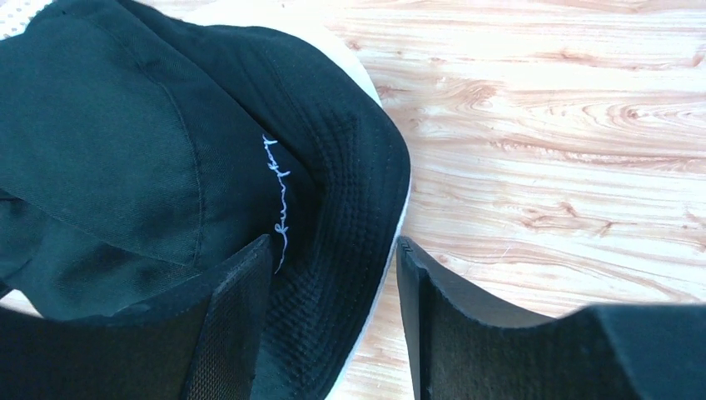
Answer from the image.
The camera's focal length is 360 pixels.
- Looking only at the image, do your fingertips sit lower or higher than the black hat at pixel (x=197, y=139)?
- In the image, the fingertips appear lower than the black hat at pixel (x=197, y=139).
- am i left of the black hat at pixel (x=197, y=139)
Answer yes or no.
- no
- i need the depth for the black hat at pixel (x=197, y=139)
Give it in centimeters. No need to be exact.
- Looks like 14 centimeters.
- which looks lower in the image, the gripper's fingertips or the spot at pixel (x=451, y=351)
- In the image, the spot at pixel (x=451, y=351) appears lower than the gripper's fingertips.
